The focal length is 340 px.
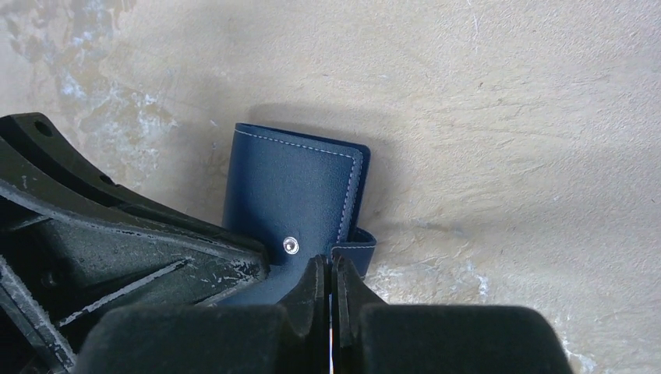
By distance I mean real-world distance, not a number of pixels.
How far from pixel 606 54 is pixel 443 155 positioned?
7.7 centimetres

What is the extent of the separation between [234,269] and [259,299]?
3.0 cm

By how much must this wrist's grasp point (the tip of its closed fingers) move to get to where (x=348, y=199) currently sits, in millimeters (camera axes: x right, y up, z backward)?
(8, 32, -6)

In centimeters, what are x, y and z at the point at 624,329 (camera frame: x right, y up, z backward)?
(12.9, -6.2, -14.9)

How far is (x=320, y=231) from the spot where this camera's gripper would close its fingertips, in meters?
0.021

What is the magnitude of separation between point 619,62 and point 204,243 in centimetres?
19.1

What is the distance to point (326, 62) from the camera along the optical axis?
17.8cm

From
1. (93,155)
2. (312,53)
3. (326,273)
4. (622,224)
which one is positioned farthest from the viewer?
(93,155)

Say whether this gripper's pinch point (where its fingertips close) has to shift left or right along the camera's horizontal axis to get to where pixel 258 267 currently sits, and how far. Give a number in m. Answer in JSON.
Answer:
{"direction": "left", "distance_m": 0.033}

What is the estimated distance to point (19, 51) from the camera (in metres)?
0.247

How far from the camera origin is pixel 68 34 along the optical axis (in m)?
0.230

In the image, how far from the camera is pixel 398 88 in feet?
0.551

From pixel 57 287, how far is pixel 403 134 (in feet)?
0.529

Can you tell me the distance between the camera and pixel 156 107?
21.4 centimetres

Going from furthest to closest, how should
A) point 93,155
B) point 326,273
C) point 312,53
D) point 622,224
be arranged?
point 93,155 > point 312,53 > point 622,224 > point 326,273

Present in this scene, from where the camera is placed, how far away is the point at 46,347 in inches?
4.93

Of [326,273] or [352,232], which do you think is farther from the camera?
[352,232]

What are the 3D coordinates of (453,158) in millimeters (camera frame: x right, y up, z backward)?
(57, 16, -164)

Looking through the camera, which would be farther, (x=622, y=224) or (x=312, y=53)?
(x=312, y=53)

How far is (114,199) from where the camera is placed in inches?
5.64

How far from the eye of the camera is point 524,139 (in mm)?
154

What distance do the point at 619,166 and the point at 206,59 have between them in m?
0.217

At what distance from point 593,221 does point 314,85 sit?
0.148 meters

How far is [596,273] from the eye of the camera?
15.0 centimetres

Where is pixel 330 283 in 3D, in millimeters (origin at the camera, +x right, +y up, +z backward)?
(-2, -31, -113)

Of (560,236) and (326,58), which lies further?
(326,58)

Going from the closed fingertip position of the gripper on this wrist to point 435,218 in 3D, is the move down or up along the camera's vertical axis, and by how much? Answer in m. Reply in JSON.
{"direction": "up", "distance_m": 0.022}
